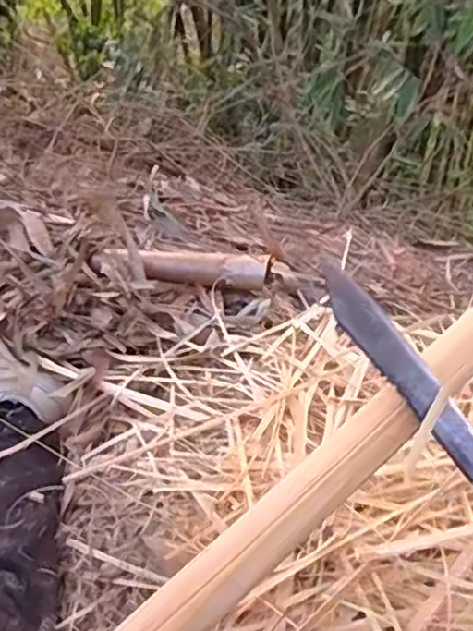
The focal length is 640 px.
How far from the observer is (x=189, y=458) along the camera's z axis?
901mm

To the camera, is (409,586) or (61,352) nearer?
(409,586)

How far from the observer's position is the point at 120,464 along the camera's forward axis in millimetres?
897

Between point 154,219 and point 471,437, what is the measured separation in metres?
1.290

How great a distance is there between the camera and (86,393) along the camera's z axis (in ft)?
3.261

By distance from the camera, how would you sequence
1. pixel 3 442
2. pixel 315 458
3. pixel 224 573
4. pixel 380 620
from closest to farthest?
pixel 224 573
pixel 315 458
pixel 380 620
pixel 3 442

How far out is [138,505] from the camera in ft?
2.784

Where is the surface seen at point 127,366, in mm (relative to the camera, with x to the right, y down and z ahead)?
(-185, 88, 1091)

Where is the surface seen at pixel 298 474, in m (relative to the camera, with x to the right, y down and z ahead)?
(0.042, 0.108, 0.432)

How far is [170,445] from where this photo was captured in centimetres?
91.7

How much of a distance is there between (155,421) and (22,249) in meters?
0.614

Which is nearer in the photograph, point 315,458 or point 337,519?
point 315,458

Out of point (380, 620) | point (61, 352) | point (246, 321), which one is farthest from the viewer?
point (246, 321)

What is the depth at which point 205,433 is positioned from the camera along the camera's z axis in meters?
0.930

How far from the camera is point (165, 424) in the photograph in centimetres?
95.5

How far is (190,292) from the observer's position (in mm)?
1362

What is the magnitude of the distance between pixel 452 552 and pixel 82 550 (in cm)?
45.2

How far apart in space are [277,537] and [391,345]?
16.0cm

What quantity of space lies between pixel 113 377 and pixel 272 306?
1.240 ft

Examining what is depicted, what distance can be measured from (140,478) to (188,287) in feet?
1.854

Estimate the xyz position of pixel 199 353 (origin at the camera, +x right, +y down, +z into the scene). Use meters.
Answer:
(-0.066, 0.068, 1.122)

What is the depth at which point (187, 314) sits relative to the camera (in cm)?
127.0

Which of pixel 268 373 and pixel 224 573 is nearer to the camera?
pixel 224 573
